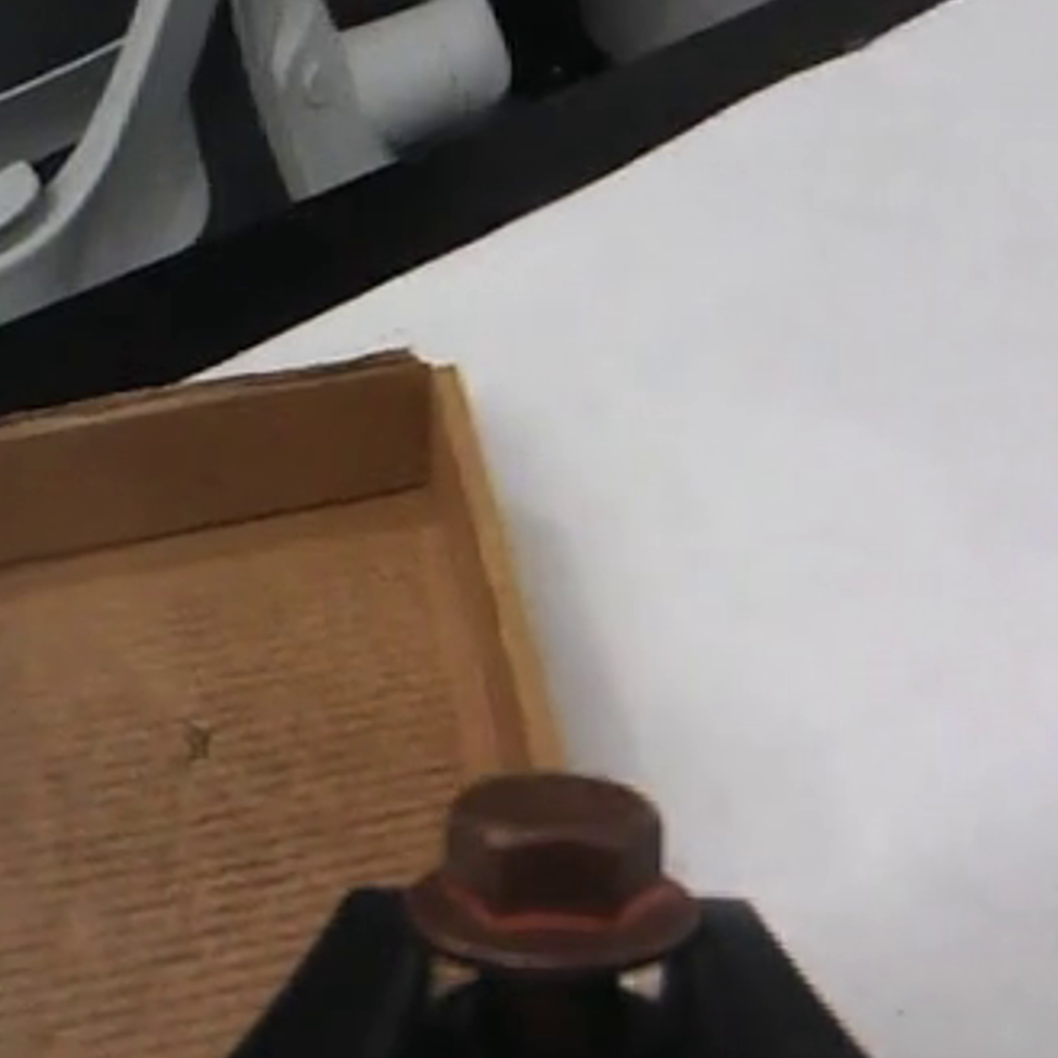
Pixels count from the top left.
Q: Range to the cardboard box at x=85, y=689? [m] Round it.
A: 0.35 m
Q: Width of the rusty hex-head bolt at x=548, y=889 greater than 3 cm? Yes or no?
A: no
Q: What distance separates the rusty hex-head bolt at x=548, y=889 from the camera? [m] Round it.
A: 0.10 m
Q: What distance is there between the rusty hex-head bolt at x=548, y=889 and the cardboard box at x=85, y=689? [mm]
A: 264 mm
